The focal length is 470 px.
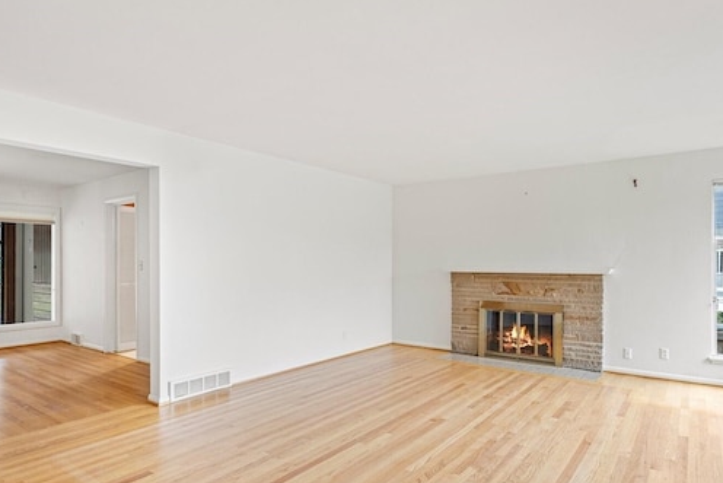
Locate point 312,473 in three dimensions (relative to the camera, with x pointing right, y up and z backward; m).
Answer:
(-0.31, -1.47, -2.87)

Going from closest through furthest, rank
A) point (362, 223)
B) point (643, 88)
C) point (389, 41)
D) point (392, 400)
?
point (389, 41), point (643, 88), point (392, 400), point (362, 223)

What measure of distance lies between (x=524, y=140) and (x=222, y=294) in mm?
3537

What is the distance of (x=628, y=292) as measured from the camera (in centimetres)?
559

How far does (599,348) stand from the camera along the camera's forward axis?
568 centimetres

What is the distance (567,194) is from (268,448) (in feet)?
15.7

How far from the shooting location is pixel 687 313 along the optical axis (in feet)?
17.1

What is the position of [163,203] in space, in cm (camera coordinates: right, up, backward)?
(-188, 36, -442)

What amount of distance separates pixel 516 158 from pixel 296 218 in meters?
2.78

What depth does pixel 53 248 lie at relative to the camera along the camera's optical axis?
25.6 ft

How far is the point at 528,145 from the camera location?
502 cm

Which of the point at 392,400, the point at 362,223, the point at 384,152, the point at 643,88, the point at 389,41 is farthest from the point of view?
the point at 362,223

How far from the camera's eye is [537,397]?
4550 mm

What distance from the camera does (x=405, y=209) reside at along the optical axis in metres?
7.49

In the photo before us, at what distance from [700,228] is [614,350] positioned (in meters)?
1.68

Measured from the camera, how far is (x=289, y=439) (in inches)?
135

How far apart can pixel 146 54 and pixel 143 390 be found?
3473mm

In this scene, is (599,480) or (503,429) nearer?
(599,480)

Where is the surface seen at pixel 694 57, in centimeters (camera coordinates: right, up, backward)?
(202, 111, -291)

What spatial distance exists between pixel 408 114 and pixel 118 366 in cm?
482

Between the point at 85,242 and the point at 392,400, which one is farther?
the point at 85,242

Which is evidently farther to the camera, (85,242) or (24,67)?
(85,242)

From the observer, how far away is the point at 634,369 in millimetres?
5506
